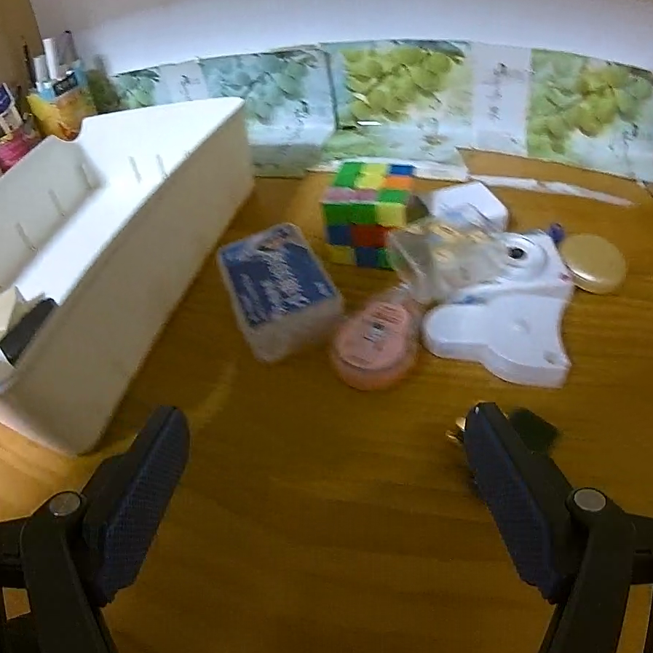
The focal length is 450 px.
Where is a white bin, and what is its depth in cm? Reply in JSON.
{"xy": [105, 221], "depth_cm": 41.1}
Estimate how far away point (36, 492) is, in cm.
21.1
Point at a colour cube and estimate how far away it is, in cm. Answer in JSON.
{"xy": [372, 199], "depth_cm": 27.8}
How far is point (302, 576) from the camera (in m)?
0.17
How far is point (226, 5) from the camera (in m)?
0.41
